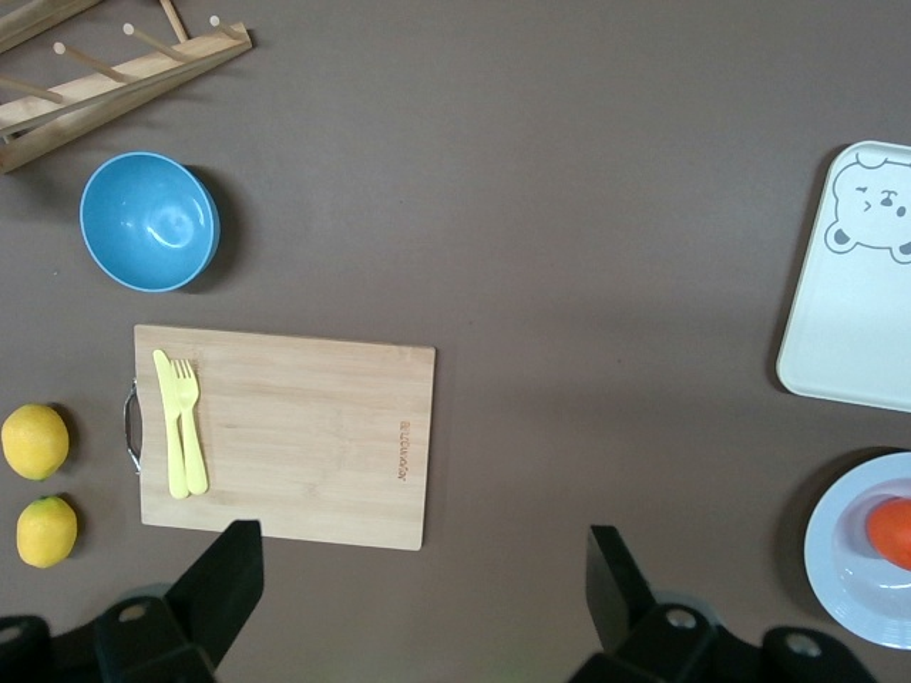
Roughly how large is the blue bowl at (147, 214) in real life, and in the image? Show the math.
Actual size ≈ 13.2 cm
Edge pixels: (101, 268), (193, 176)
Size in pixels = sqrt((193 - 101)^2 + (268 - 176)^2) = 130 px
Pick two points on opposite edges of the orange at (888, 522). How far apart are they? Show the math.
Actual size ≈ 6.2 cm
Edge pixels: (888, 501), (888, 559)
Size in pixels = 559 - 501 = 58 px
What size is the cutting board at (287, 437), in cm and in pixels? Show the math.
Actual size ≈ 32.4 cm
Edge pixels: (143, 425), (427, 449)
Size in pixels = sqrt((427 - 143)^2 + (449 - 425)^2) = 285 px
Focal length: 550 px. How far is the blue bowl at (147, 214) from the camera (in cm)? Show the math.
Depth = focal length * actual size / size in pixels = 550 * 13.2 / 130 = 55.8 cm
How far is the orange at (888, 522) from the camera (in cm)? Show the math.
Depth = focal length * actual size / size in pixels = 550 * 6.2 / 58 = 58.8 cm
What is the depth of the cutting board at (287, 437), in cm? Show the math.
Depth = focal length * actual size / size in pixels = 550 * 32.4 / 285 = 62.5 cm
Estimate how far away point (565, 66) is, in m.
0.55
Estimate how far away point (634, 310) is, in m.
0.59
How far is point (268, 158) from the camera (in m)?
0.57
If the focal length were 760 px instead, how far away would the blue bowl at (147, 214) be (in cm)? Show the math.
Depth = focal length * actual size / size in pixels = 760 * 13.2 / 130 = 77.2 cm
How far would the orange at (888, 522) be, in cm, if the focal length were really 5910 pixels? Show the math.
Depth = focal length * actual size / size in pixels = 5910 * 6.2 / 58 = 631.8 cm
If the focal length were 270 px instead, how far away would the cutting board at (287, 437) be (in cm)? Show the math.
Depth = focal length * actual size / size in pixels = 270 * 32.4 / 285 = 30.7 cm
